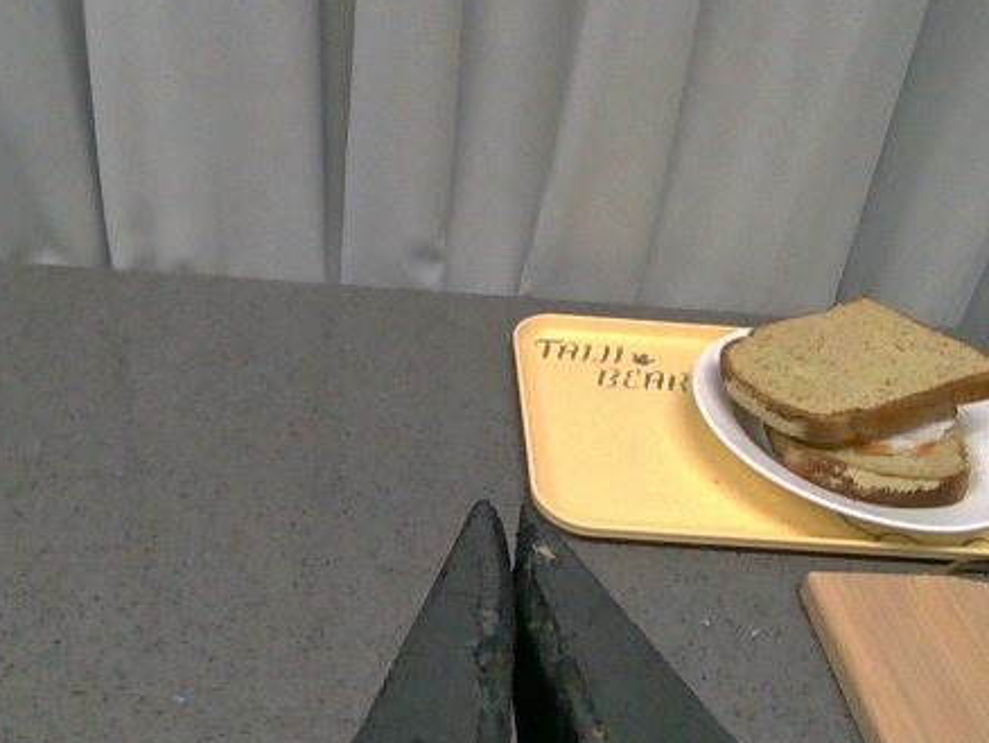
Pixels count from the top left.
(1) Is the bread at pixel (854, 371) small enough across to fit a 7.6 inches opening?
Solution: yes
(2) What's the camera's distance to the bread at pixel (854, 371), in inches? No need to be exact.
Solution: 21 inches
